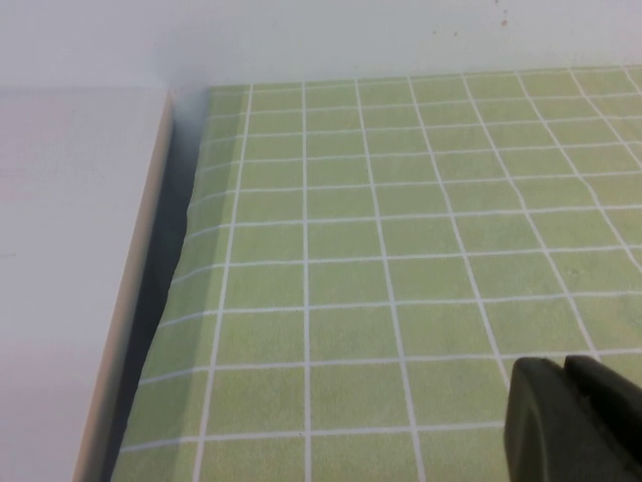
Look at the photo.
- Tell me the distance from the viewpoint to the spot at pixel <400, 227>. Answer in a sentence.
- It's roughly 40.1 centimetres from the lens.
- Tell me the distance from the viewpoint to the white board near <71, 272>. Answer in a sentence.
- It's roughly 38.2 centimetres from the lens.
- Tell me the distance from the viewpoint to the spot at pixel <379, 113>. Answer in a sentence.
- It's roughly 52.7 centimetres from the lens.
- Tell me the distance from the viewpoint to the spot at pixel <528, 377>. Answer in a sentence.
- It's roughly 10.2 centimetres from the lens.
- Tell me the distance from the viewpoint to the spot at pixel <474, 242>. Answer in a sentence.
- It's roughly 38.6 centimetres from the lens.
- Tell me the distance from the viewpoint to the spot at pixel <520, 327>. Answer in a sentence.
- It's roughly 32.9 centimetres from the lens.
